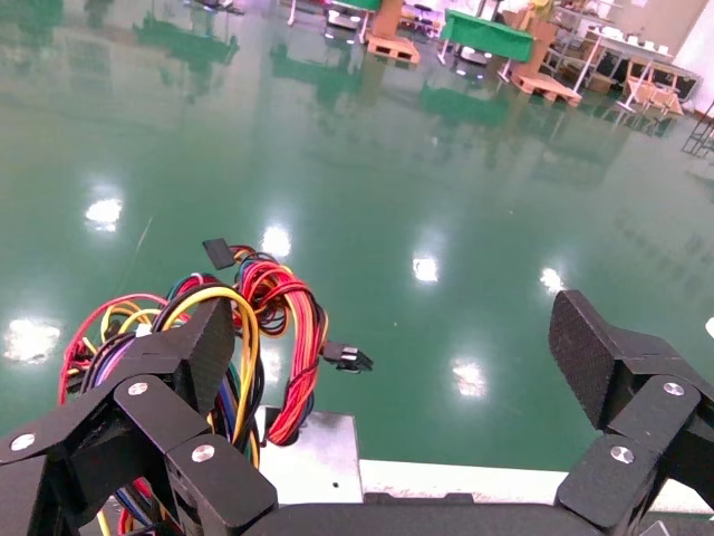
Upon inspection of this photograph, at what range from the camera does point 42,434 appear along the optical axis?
0.086 m

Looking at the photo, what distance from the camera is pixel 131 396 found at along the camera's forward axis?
9.5 centimetres

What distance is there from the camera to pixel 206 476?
0.075m

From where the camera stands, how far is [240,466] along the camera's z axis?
0.253ft

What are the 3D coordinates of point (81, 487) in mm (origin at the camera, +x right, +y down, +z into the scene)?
(-52, 41, 90)

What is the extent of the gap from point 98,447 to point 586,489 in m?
0.084

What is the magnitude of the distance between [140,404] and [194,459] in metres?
0.021

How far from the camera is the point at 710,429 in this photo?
9.2cm

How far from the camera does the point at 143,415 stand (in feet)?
0.293

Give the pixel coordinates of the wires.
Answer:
(252, 318)

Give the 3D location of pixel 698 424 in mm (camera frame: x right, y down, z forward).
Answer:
(67, 31, 93)

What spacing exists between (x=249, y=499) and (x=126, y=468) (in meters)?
0.040

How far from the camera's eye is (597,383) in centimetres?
11.9

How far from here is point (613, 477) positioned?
7.3 centimetres
